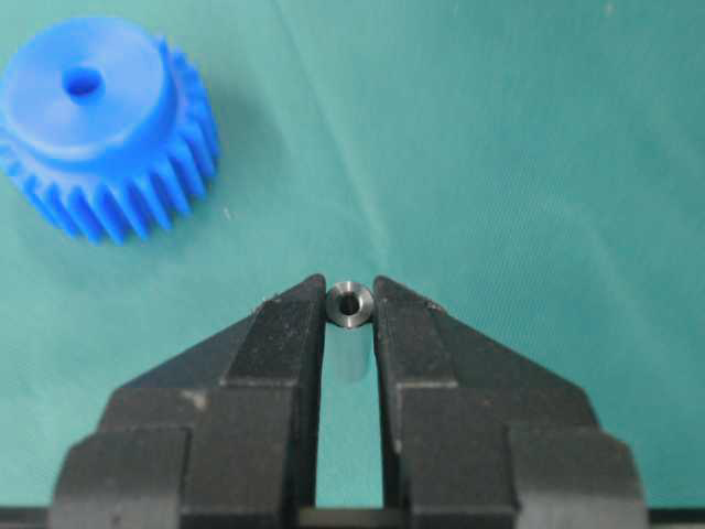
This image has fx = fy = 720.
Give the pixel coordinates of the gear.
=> [104, 127]
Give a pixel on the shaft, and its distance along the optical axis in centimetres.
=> [350, 305], 15 cm
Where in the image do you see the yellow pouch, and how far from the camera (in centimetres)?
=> Not visible
